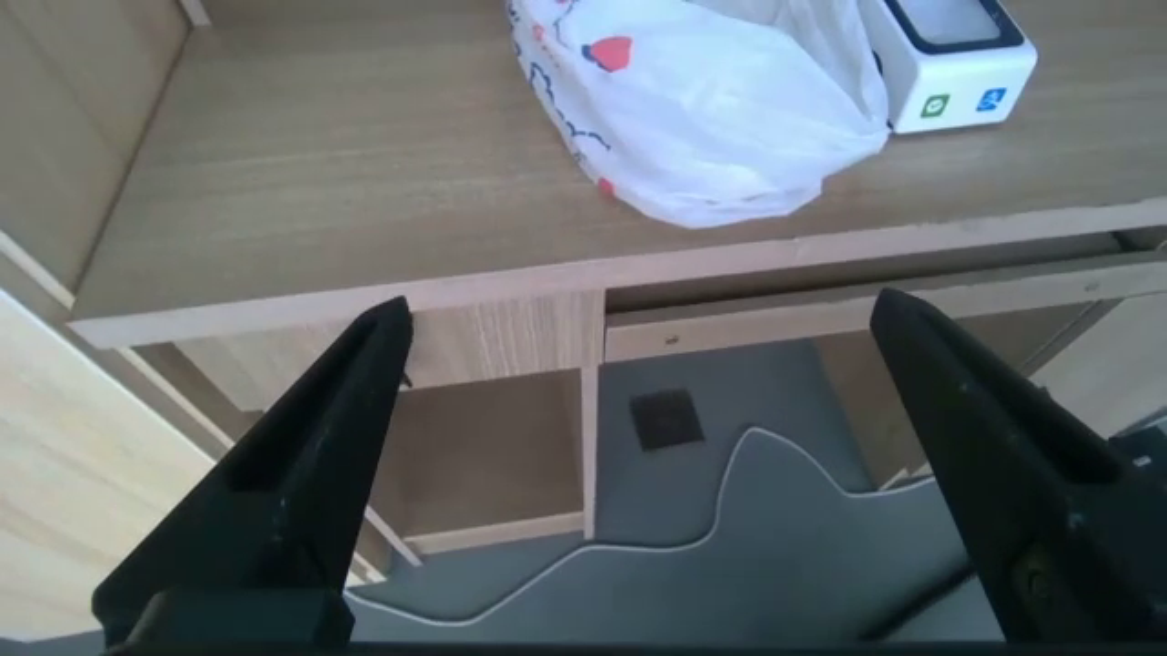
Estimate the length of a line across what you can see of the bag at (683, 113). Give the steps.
Actual size ≈ 22.2 cm
Opposite edges: (549, 113), (887, 113)
Size in the image = 887 - 549 = 338 px
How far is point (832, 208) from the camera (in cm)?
39.7
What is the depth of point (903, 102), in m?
0.418
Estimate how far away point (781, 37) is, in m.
0.316
